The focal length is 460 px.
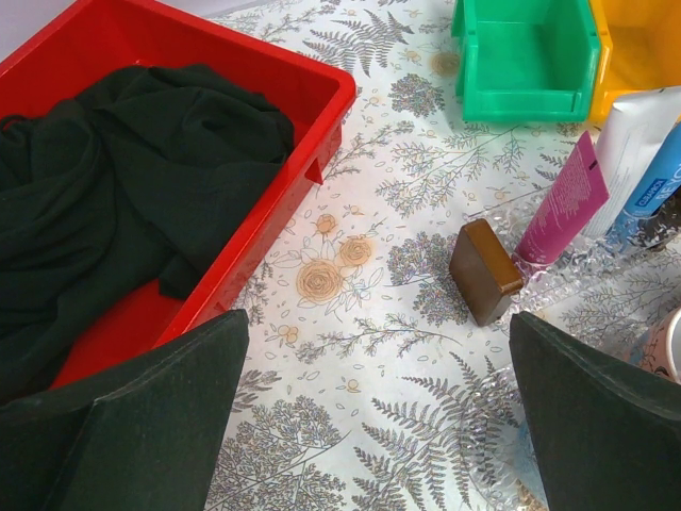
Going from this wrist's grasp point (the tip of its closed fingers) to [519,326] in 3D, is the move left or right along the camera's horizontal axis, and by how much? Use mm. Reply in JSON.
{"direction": "right", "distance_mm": 42}

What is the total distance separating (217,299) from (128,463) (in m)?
0.25

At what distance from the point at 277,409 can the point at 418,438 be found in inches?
4.29

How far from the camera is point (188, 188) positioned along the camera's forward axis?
14.26 inches

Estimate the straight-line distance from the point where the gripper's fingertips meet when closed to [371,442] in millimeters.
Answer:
221

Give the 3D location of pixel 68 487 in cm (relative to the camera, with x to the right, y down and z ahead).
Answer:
(-3.9, 3.4, 7.0)

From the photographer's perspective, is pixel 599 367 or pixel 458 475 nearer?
pixel 599 367

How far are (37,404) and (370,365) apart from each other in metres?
0.29

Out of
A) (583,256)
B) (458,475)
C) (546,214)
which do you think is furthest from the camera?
(583,256)

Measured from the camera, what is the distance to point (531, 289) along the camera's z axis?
1.220 feet

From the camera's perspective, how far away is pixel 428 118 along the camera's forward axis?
0.47 metres

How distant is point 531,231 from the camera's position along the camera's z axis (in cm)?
30.9

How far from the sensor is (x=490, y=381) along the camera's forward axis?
0.35 m

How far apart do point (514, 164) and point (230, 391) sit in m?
0.38

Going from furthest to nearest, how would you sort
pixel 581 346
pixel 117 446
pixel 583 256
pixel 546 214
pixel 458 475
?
pixel 583 256 → pixel 458 475 → pixel 546 214 → pixel 581 346 → pixel 117 446

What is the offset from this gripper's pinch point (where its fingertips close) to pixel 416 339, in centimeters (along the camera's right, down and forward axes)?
(4.9, 4.7, 21.8)

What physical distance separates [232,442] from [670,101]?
0.36 metres

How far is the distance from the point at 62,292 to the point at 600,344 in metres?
0.42

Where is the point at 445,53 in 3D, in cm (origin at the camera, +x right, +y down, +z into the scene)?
(11.8, -22.6, 50.4)

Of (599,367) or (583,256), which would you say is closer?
(599,367)

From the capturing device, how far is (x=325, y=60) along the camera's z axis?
1.684 feet

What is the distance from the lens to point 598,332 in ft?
1.16

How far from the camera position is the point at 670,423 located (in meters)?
0.06

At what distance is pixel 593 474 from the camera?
8.6 cm

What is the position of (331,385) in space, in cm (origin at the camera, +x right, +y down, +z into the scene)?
(-0.6, 10.1, 35.7)

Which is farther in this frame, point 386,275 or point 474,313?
point 386,275

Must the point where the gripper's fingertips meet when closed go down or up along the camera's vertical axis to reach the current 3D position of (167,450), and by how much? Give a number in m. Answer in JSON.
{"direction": "down", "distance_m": 0.020}
